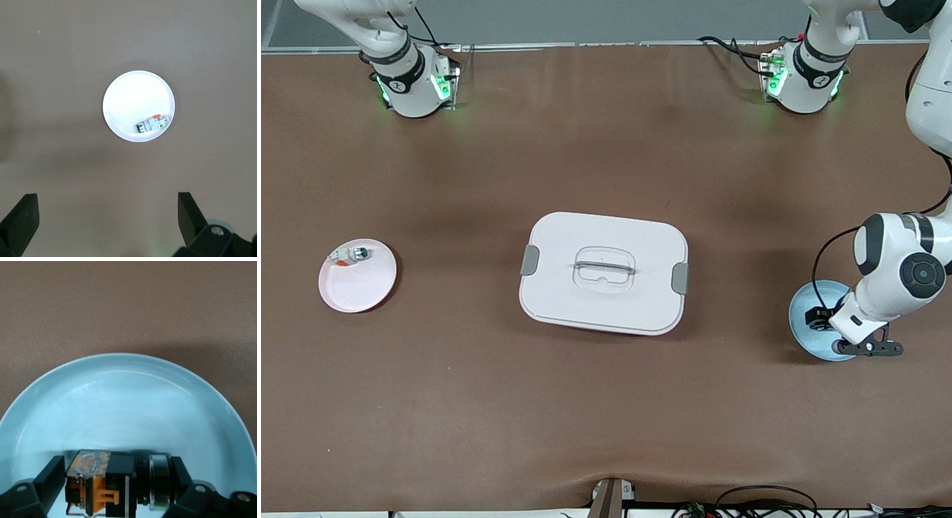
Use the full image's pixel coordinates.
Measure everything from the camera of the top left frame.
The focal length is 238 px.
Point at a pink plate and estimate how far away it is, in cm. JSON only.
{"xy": [128, 100], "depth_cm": 62.2}
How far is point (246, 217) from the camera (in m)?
0.662
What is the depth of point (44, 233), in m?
0.678
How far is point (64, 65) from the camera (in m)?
0.614
